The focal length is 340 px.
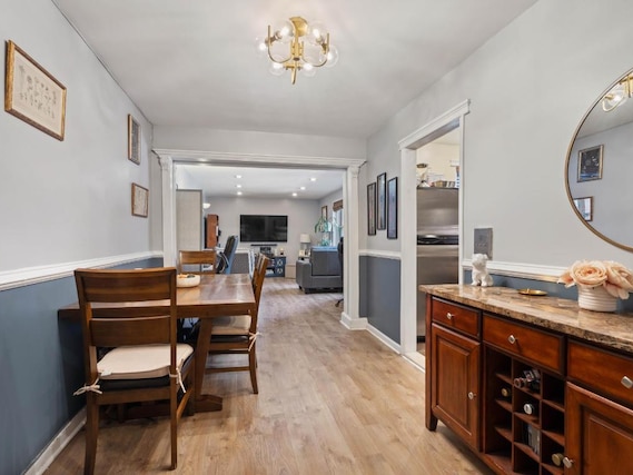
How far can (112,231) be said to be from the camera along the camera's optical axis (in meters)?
2.63

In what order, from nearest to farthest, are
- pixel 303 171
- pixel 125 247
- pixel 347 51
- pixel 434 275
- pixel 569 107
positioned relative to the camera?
pixel 569 107 < pixel 347 51 < pixel 125 247 < pixel 434 275 < pixel 303 171

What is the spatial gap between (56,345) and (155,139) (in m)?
2.66

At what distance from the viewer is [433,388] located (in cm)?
195

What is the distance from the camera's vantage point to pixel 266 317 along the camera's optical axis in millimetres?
4820

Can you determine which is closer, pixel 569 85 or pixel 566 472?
pixel 566 472

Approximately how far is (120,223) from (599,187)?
10.3 ft

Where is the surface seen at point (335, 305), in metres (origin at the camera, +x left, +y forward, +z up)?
(-0.32, 5.75, -1.14)

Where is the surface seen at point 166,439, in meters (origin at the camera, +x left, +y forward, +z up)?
(0.84, 1.92, -1.13)

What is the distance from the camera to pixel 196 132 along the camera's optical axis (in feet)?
12.9

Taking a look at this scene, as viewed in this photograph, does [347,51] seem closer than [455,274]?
Yes

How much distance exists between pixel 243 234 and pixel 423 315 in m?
7.68

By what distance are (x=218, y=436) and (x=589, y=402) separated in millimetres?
1772

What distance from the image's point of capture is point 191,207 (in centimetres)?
469

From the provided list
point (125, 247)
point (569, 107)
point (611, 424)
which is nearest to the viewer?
point (611, 424)

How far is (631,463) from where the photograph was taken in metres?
0.96

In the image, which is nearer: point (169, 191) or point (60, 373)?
point (60, 373)

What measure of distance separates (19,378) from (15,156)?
97 centimetres

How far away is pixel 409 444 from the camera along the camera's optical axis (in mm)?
1875

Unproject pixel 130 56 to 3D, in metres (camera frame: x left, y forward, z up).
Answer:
(1.28, 2.38, 1.25)

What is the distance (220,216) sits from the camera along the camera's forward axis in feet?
33.9

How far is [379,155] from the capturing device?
3920mm

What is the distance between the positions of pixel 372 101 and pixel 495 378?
99.1 inches
